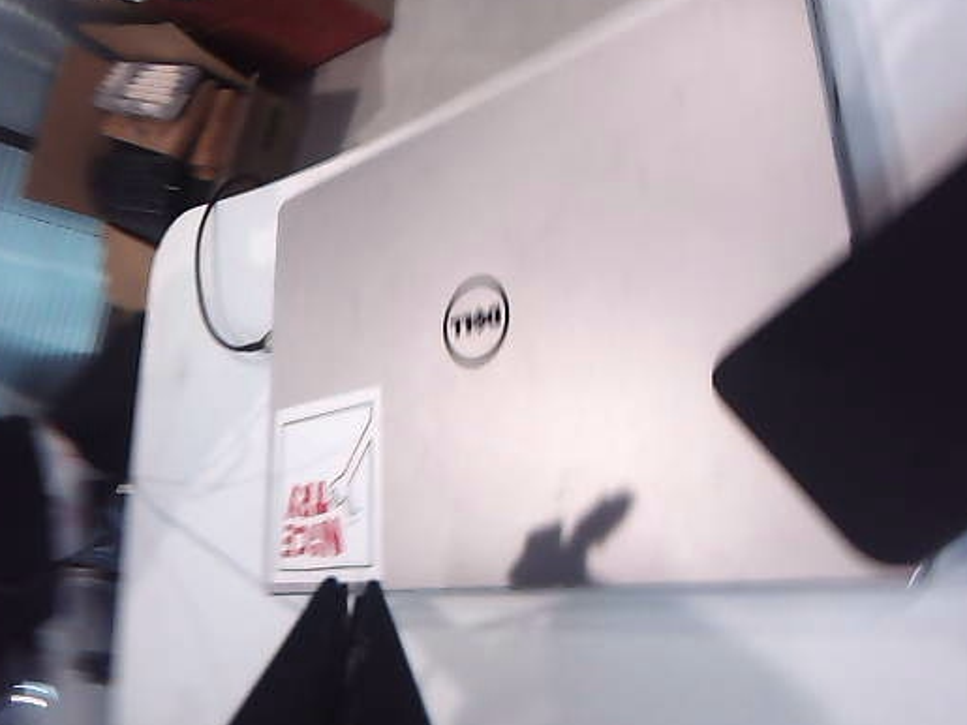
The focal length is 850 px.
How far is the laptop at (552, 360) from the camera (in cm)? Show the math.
True size ≈ 22.5 cm
Endpoints: (510, 80), (587, 583)
Size in pixels = sqrt((587 - 510)^2 + (583 - 80)^2) = 509 px
Depth = focal length * true size / size in pixels = 850 * 22.5 / 509 = 37.6 cm
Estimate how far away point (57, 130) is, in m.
2.126
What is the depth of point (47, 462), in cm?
162.6
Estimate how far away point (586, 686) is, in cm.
32.3
